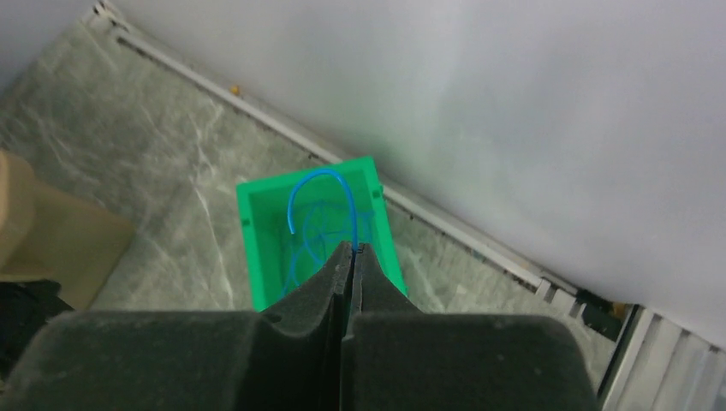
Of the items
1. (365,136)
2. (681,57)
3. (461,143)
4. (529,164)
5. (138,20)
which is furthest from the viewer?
(138,20)

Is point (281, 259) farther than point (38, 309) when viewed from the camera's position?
Yes

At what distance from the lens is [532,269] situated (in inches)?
15.63

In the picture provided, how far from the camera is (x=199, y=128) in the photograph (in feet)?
1.350

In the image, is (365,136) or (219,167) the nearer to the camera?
(365,136)

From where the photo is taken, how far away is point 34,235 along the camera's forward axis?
0.838ft

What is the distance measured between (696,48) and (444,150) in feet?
0.592

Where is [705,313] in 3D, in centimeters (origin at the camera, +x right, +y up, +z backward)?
(28.3, -9.2, -30.9)

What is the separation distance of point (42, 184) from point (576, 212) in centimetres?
38.7

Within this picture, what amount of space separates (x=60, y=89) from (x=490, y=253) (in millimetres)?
515

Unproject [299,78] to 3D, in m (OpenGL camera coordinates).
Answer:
(-0.064, 0.114, -0.337)

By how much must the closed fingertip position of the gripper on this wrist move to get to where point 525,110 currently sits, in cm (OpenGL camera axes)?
(9.5, 7.2, -6.2)

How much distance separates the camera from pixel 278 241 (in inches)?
14.90

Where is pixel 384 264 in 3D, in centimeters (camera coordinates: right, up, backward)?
(1.2, -5.0, -30.6)

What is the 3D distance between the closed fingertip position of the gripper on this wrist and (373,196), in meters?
0.169

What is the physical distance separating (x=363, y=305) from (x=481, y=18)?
0.501 ft

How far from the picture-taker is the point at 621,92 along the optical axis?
166mm

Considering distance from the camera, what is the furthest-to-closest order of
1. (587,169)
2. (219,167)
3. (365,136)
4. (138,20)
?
1. (138,20)
2. (219,167)
3. (365,136)
4. (587,169)

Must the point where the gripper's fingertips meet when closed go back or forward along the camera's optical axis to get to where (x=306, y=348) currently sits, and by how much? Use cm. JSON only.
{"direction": "back", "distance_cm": 10.6}

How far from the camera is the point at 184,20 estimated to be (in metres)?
0.368

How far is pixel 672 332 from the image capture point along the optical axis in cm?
36.7

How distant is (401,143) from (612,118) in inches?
7.05

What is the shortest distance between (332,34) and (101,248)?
0.922 ft

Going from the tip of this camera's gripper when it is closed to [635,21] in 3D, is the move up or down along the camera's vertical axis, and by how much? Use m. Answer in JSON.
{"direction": "up", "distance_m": 0.086}

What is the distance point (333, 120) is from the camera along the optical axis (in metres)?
0.376

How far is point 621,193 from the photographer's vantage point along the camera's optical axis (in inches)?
9.00

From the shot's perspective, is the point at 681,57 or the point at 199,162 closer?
the point at 681,57
